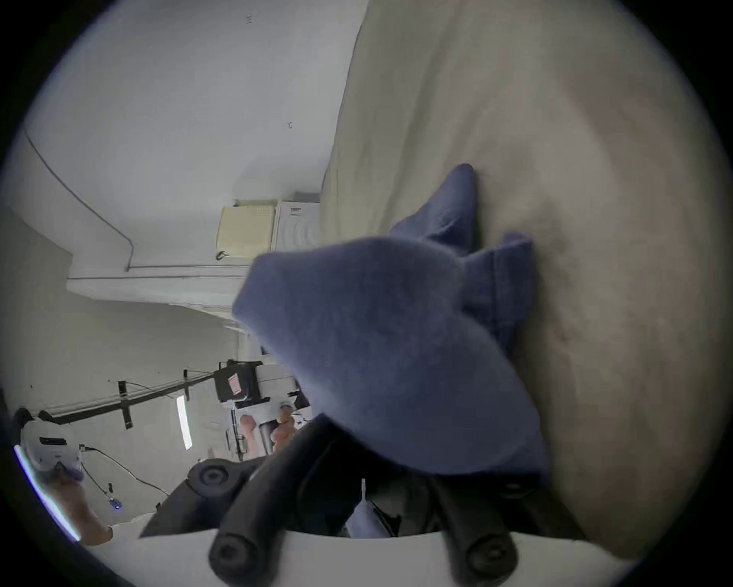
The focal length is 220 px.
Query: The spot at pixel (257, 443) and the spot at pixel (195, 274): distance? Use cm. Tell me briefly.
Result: Best guess: 248.6 cm.
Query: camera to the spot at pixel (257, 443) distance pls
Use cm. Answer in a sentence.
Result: The camera is 24.8 cm from the spot at pixel (257, 443).
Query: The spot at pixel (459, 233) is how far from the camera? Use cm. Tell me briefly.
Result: Approximately 7.2 cm.
